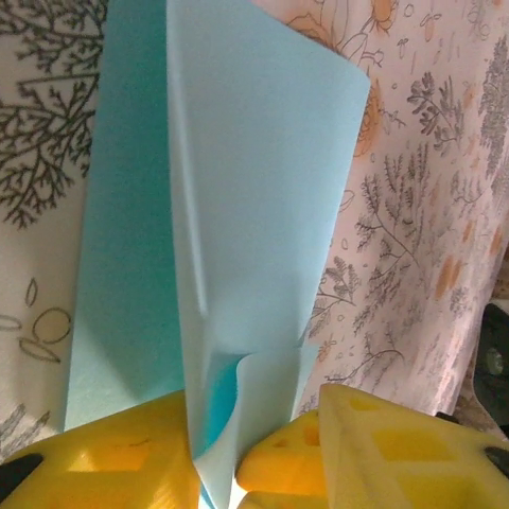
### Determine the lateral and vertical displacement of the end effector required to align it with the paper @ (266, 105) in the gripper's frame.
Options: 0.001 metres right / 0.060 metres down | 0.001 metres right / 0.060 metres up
0.001 metres right / 0.060 metres up

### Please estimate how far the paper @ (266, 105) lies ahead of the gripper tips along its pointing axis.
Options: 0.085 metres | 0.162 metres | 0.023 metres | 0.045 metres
0.045 metres

